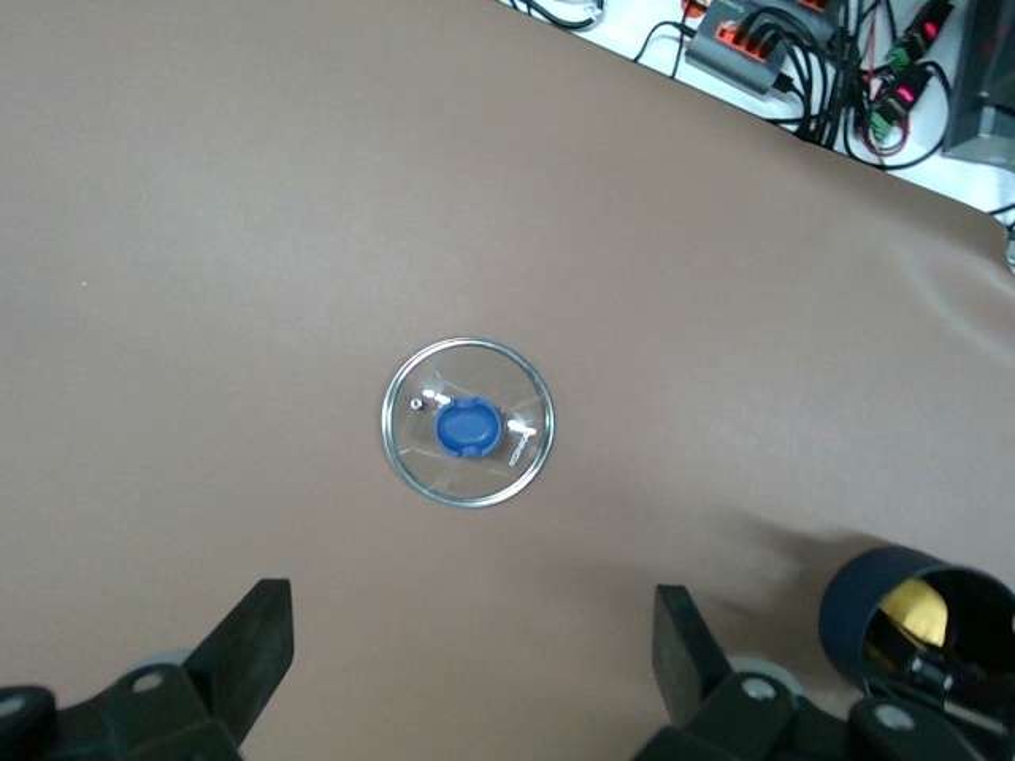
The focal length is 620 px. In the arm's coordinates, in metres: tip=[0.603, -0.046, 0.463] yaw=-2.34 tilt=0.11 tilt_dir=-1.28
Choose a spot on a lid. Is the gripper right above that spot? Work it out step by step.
Lid: at (468, 424)
Going straight down, the gripper lands at: (478, 458)
Gap right in the image ≈ -0.009 m
Gap up in the image ≈ 0.032 m
Image right, in the arm's axes = (cos(yaw), sin(yaw)) = (cos(-2.34), sin(-2.34)) = (-0.696, -0.718)
Image up, in the arm's axes = (-sin(yaw), cos(yaw)) = (0.718, -0.696)
Move = gap right × image right + gap up × image up = -0.009 × (-0.696, -0.718) + 0.032 × (0.718, -0.696) = (0.029, -0.016) m
Goal = tip + move = (0.603, -0.046) + (0.029, -0.016) = (0.632, -0.062) m
Length of the move = √(0.029² + (-0.016)²) = 0.033 m
Lined up (within 0.02 m)? 0.033 ≥ 0.02, so no
